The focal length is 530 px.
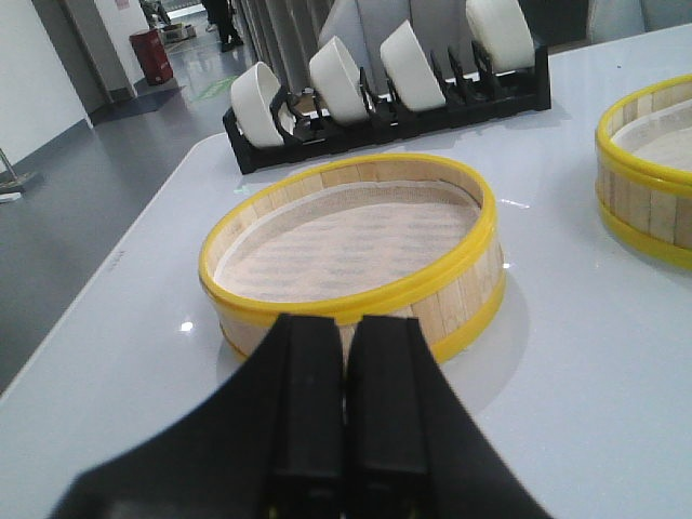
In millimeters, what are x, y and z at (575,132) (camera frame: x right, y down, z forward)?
(248, -112, 578)

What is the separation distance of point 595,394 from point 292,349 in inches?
9.68

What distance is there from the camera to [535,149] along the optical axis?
565mm

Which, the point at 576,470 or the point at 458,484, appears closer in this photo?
the point at 458,484

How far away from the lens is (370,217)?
0.46m

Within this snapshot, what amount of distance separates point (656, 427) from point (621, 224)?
168mm

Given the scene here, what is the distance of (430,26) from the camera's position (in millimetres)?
1430

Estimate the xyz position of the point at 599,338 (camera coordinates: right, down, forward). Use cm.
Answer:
(15.1, 6.2, 32.0)

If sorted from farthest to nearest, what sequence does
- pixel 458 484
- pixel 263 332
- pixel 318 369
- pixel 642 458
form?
pixel 263 332, pixel 642 458, pixel 318 369, pixel 458 484

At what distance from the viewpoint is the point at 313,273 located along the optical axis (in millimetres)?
411

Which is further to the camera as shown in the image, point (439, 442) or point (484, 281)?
point (484, 281)

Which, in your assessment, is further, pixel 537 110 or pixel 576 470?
pixel 537 110

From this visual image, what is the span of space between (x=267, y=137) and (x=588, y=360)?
1.623 ft

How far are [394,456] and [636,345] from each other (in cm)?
28.7

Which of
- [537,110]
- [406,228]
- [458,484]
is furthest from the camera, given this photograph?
[537,110]

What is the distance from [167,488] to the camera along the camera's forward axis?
0.205 ft

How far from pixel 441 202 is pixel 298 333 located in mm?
353

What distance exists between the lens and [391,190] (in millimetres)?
483

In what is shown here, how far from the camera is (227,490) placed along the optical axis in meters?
0.06

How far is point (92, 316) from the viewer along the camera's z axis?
48.8 cm

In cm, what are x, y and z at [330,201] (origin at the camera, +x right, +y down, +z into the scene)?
(-1.6, -3.2, 49.6)

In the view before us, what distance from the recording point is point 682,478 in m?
0.24

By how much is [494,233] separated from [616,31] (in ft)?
2.39
